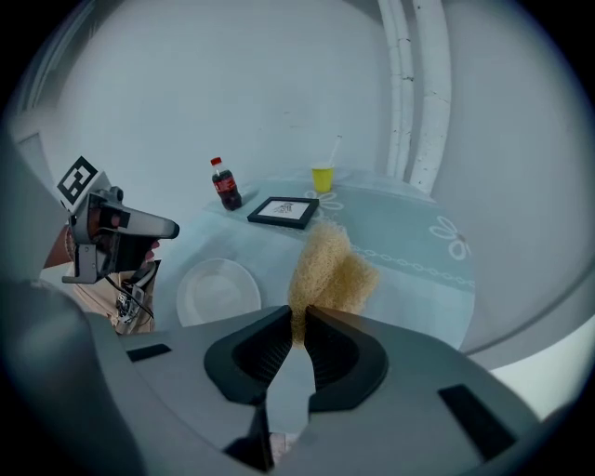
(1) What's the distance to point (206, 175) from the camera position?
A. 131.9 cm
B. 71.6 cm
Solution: B.
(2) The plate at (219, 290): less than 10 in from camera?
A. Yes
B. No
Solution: A.
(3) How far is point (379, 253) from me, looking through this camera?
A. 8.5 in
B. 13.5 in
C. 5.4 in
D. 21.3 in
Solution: A.
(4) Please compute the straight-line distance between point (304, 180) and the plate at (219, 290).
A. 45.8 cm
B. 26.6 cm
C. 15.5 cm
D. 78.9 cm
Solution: A.
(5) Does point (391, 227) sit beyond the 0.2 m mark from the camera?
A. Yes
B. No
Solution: A.
